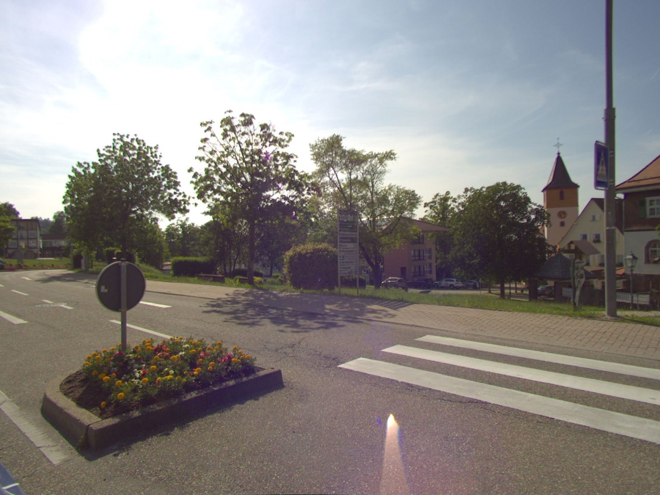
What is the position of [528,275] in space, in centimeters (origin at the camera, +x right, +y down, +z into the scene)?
(1726, 238, 3719)

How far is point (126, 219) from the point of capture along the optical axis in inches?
1231

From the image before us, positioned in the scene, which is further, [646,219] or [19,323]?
[646,219]

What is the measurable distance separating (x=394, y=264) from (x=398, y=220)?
30.4 meters

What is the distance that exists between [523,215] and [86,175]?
128 ft

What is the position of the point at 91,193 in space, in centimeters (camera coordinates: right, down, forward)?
(-1854, -410, 3085)

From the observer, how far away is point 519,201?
39.0 meters

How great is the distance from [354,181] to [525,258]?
21668mm

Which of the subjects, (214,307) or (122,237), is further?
(122,237)

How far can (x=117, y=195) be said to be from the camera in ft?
108

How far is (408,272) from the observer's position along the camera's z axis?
75.5 meters

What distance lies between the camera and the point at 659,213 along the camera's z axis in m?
36.1

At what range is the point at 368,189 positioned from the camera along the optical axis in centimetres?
4800

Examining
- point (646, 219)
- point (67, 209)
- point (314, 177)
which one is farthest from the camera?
point (646, 219)

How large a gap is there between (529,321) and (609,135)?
12.0 ft

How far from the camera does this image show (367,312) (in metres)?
10.1

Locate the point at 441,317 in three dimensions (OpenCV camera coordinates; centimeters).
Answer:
(239, 147, 906)

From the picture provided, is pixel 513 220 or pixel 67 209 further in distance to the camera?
pixel 513 220

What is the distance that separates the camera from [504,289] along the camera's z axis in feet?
135

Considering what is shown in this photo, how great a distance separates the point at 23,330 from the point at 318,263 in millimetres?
10875

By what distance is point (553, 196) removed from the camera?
8009cm

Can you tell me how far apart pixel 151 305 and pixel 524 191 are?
39118mm

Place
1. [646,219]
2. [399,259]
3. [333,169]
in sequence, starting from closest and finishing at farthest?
[646,219], [333,169], [399,259]
